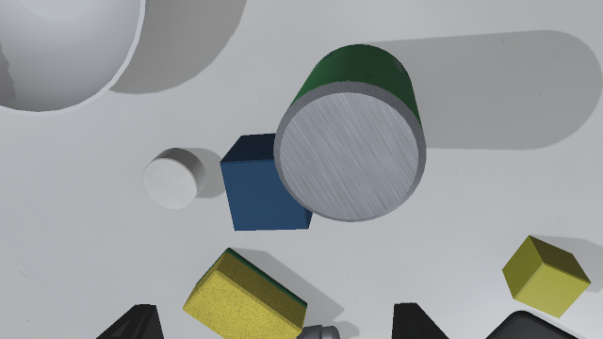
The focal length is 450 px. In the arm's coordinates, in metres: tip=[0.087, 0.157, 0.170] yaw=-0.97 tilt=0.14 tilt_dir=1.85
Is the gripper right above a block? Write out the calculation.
Block: pixel (545, 277)
Going straight down, the gripper lands at: (314, 189)
Offset right in the image ≈ 0.147 m
Offset up in the image ≈ -0.098 m
Image right, in the arm's axes = (cos(yaw), sin(yaw)) = (cos(-0.97), sin(-0.97)) = (0.565, -0.825)
Image up, in the arm's axes = (-sin(yaw), cos(yaw)) = (0.825, 0.565)
Move = offset right · image right + offset up · image up = 0.147 · (0.565, -0.825) + (-0.098) · (0.825, 0.565) = (0.002, -0.177) m
New position = tip + move = (0.087, 0.157) + (0.002, -0.177) = (0.089, -0.020) m
Length of the move = √(0.002² + (-0.177)²) = 0.177 m
Lined up (within 0.02 m)? 0.177 ≥ 0.02, so no
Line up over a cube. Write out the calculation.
Cube: pixel (259, 188)
Going straight down, the gripper lands at: (314, 189)
Offset right in the image ≈ -0.045 m
Offset up in the image ≈ -0.032 m
Image right, in the arm's axes = (cos(yaw), sin(yaw)) = (cos(-0.97), sin(-0.97)) = (0.565, -0.825)
Image up, in the arm's axes = (-sin(yaw), cos(yaw)) = (0.825, 0.565)
Move = offset right · image right + offset up · image up = -0.045 · (0.565, -0.825) + (-0.032) · (0.825, 0.565) = (-0.052, 0.019) m
New position = tip + move = (0.087, 0.157) + (-0.052, 0.019) = (0.035, 0.176) m
Length of the move = √((-0.052)² + 0.019²) = 0.055 m
Lined up before the move (within 0.02 m)? 0.055 ≥ 0.02, so no
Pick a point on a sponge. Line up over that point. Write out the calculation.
Sponge: pixel (245, 301)
Going straight down, the gripper lands at: (314, 189)
Offset right in the image ≈ -0.069 m
Offset up in the image ≈ -0.144 m
Image right, in the arm's axes = (cos(yaw), sin(yaw)) = (cos(-0.97), sin(-0.97)) = (0.565, -0.825)
Image up, in the arm's axes = (-sin(yaw), cos(yaw)) = (0.825, 0.565)
Move = offset right · image right + offset up · image up = -0.069 · (0.565, -0.825) + (-0.144) · (0.825, 0.565) = (-0.158, -0.024) m
New position = tip + move = (0.087, 0.157) + (-0.158, -0.024) = (-0.071, 0.133) m
Length of the move = √((-0.158)² + (-0.024)²) = 0.160 m
Lined up before the move (within 0.02 m)? 0.160 ≥ 0.02, so no
